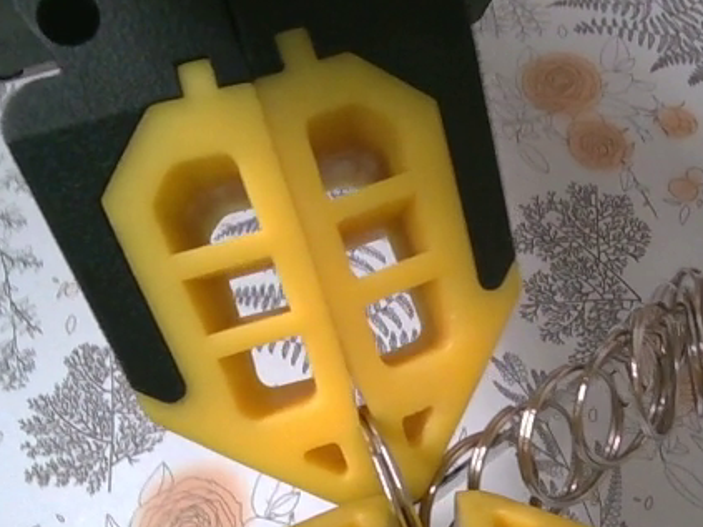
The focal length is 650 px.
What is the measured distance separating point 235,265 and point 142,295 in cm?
1.1

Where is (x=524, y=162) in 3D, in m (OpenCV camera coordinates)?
(0.078, -0.046, 0.288)

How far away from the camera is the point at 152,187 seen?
77 mm

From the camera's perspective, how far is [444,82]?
0.08 meters

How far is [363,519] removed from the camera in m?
0.08

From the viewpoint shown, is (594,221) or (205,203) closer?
(205,203)

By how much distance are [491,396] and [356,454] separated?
6.22 inches

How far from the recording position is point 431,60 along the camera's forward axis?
77 mm

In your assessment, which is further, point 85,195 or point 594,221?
point 594,221

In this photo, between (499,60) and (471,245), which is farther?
(499,60)

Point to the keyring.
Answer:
[615,384]

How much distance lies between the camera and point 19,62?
0.10m

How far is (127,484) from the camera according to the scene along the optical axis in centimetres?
24.2

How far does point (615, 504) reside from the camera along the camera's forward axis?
0.21 meters

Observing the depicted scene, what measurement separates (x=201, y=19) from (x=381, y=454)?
0.06m

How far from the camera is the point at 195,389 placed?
8.4cm

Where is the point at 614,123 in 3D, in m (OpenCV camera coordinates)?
(0.122, -0.065, 0.292)
